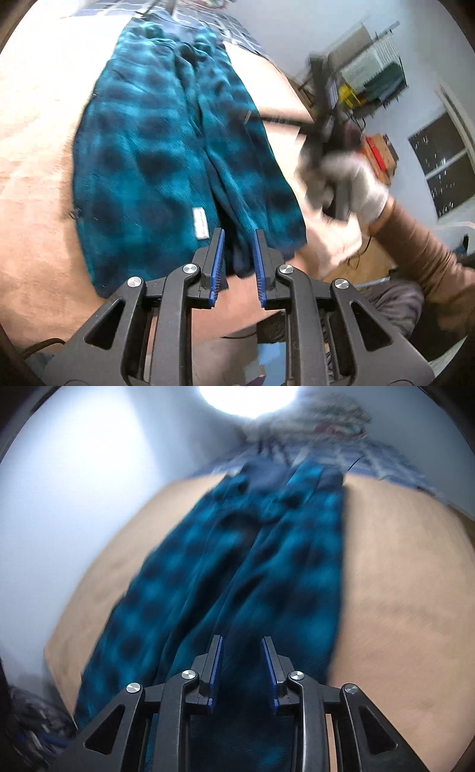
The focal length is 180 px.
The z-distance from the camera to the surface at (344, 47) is 156.8 cm.
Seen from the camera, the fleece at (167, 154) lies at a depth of 18.5 cm.
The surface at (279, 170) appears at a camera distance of 28.5 cm.
